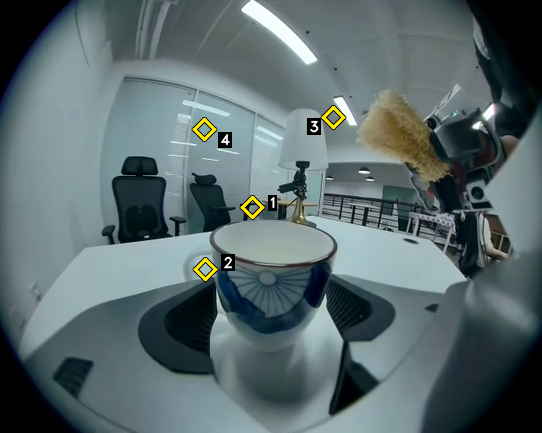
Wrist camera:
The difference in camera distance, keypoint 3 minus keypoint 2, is 2.93 metres.
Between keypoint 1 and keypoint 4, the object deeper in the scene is keypoint 1.
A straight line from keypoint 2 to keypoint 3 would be 4.70 metres long.
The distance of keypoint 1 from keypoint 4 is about 1.48 metres.
